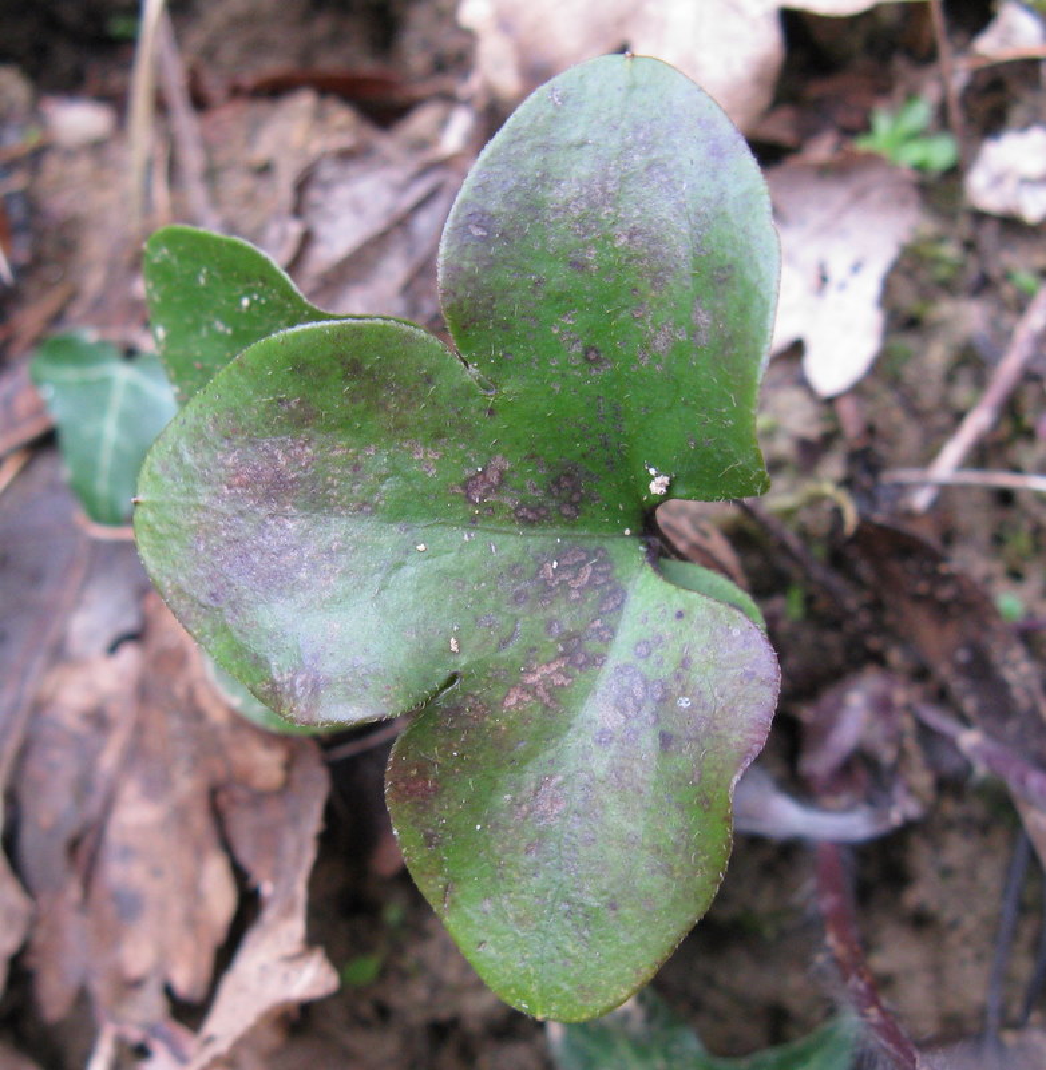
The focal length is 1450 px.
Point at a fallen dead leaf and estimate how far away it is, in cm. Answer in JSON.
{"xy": [163, 840], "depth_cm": 11.8}
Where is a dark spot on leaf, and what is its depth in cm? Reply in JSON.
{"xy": [539, 685], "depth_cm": 8.7}
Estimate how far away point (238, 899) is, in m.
0.116
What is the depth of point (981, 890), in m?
0.113
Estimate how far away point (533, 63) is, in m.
0.123
